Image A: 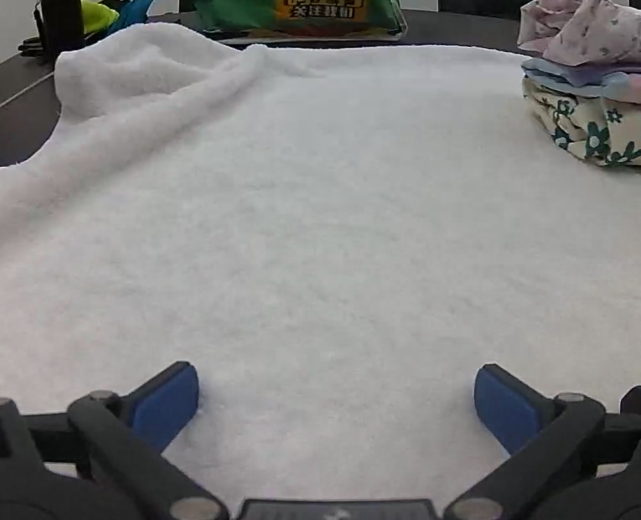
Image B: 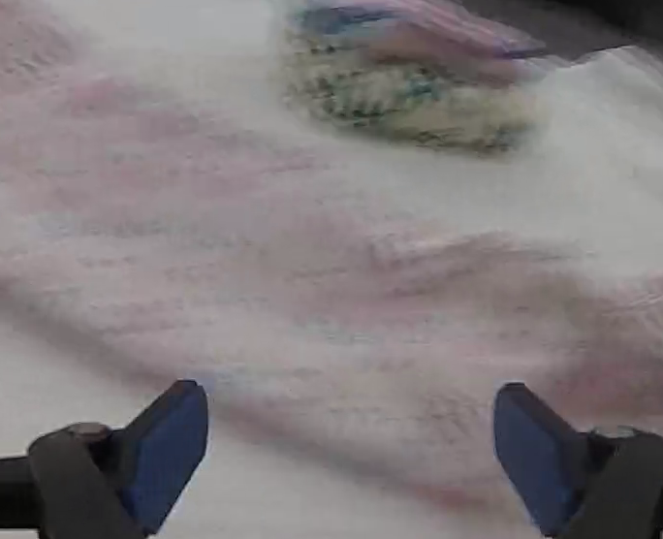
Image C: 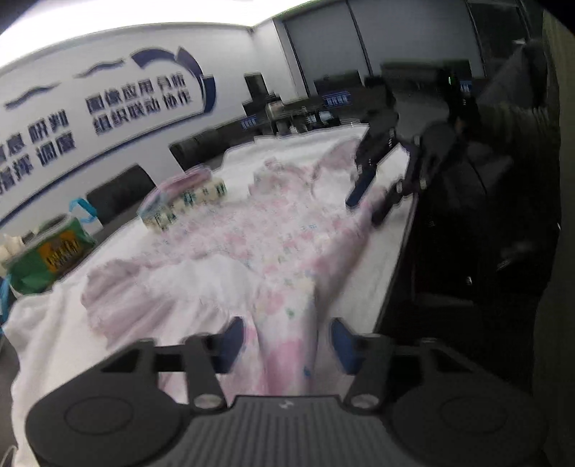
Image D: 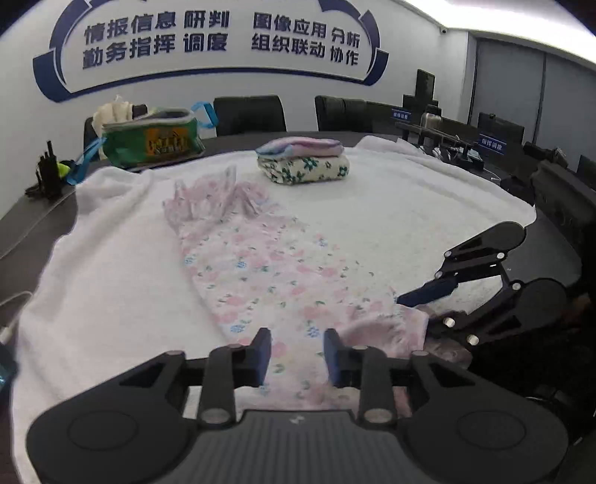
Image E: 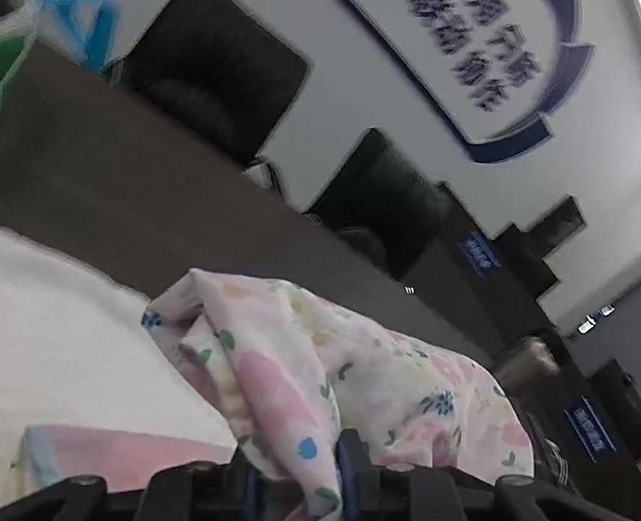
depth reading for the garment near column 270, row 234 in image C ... 32.2cm
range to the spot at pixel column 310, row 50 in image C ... 342.7cm
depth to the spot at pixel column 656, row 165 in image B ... 64.0cm
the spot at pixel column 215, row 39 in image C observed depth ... 284.2cm
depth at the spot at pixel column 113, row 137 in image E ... 63.4cm
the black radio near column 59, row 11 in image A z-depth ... 53.0cm
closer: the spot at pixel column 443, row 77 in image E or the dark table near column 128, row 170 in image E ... the dark table near column 128, row 170 in image E
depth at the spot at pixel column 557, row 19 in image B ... 119.2cm
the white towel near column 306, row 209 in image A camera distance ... 25.0cm
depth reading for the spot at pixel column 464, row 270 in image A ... 21.1cm
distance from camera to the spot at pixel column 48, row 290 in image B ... 25.0cm
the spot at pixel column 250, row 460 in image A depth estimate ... 13.8cm
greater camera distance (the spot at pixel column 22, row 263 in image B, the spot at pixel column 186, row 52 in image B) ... the spot at pixel column 186, row 52 in image B
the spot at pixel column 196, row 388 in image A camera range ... 14.9cm
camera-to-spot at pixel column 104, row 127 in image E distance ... 63.4cm
